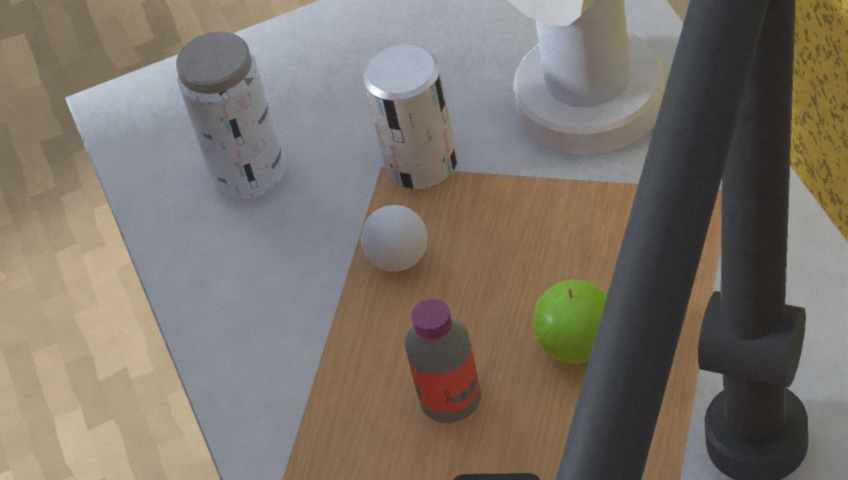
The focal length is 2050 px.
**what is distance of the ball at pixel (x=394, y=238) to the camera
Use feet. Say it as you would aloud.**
six feet

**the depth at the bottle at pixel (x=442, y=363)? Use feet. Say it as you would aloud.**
five feet

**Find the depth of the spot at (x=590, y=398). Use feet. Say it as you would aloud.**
four feet

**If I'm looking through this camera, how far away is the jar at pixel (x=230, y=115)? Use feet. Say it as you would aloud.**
six feet

